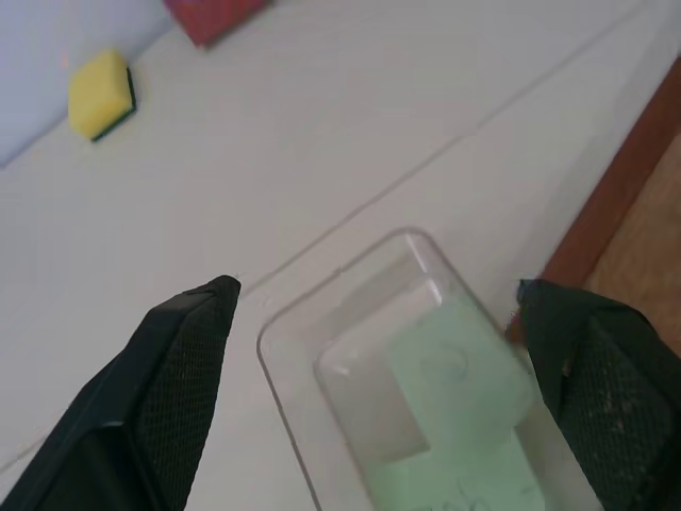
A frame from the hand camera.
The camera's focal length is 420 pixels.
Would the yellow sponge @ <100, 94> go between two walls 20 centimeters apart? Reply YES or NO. YES.
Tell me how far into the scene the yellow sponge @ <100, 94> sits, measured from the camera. 45.5 centimeters.
